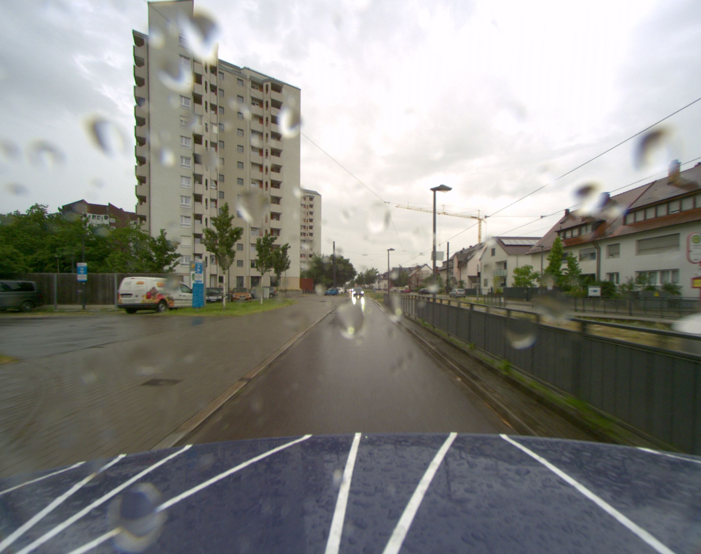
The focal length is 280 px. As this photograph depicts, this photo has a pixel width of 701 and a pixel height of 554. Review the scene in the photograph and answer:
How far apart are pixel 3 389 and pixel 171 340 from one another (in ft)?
13.1

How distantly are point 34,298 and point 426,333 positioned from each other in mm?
24038

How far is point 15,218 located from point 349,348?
65.1m

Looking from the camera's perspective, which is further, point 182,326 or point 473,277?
point 473,277

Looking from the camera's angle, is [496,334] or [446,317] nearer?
[496,334]

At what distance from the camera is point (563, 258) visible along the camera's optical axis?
111 ft

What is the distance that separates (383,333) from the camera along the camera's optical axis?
966 cm

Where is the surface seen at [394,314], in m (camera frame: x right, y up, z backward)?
(2.35, -2.02, -14.79)

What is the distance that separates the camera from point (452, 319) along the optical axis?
6.62 metres

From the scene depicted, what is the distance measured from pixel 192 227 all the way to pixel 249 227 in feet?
28.9

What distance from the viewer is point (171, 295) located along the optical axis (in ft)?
49.9

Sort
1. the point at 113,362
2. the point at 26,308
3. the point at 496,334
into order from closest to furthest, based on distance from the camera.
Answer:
the point at 496,334
the point at 113,362
the point at 26,308

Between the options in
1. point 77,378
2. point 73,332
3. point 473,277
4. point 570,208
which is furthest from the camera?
point 473,277

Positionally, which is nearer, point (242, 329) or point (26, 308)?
point (242, 329)

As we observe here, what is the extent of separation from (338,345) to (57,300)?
22.4 meters

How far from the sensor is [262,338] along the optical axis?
8.96 meters

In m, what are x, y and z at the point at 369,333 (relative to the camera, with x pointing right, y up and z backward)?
(0.69, -1.98, -9.71)

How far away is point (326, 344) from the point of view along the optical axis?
8.06 meters

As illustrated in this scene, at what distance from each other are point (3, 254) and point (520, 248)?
58.1 meters

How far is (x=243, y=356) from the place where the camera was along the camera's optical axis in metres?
6.68

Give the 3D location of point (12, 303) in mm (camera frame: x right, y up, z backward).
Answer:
(-19657, -1560, -17035)

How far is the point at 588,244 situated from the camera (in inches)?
1178

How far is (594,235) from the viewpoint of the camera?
29157mm
